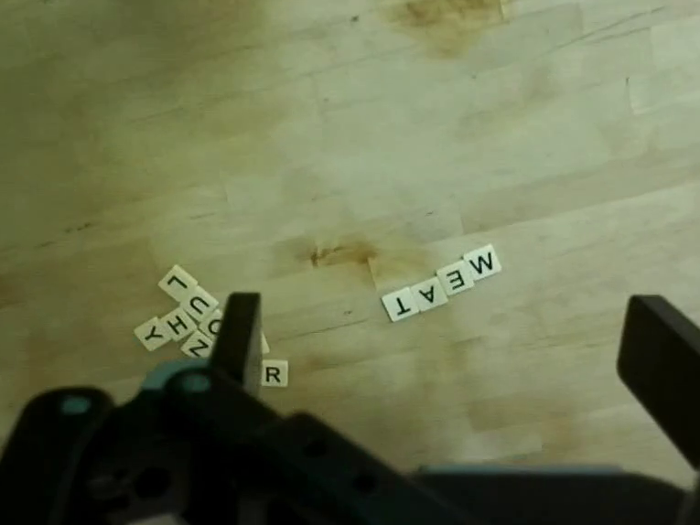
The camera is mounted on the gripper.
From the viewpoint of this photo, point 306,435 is 9.4 cm away.
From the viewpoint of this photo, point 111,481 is 10.8 cm away.
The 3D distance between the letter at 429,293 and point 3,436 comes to 31.8 cm.
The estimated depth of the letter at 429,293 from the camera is 42.1 cm.
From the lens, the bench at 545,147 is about 39.4 cm away.
